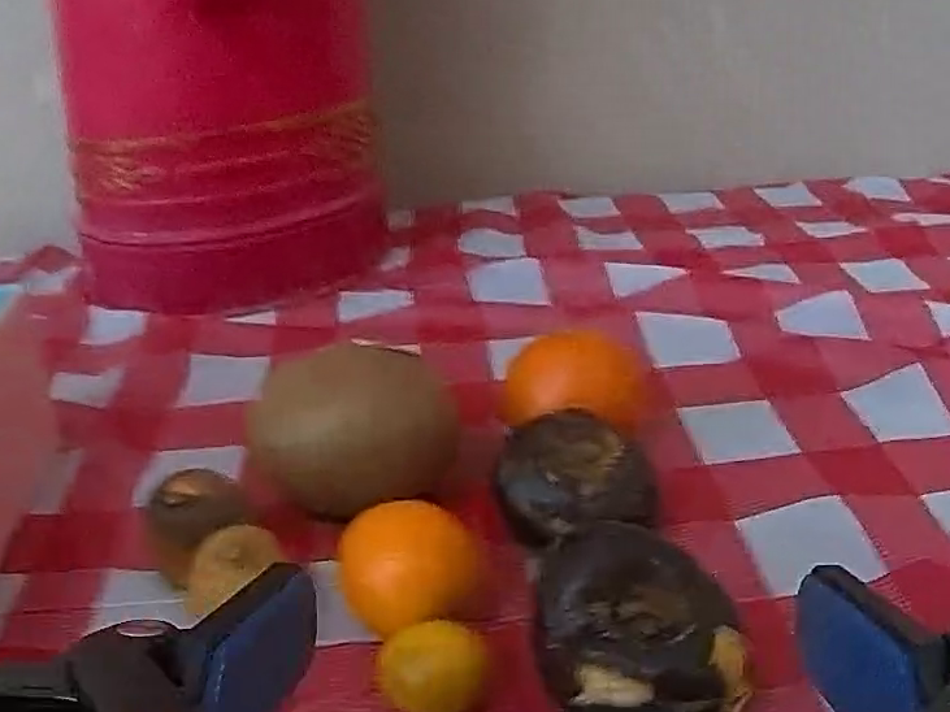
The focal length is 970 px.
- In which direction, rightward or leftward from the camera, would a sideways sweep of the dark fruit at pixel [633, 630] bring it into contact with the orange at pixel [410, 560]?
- leftward
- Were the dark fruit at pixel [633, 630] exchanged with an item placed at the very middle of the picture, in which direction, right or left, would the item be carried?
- right
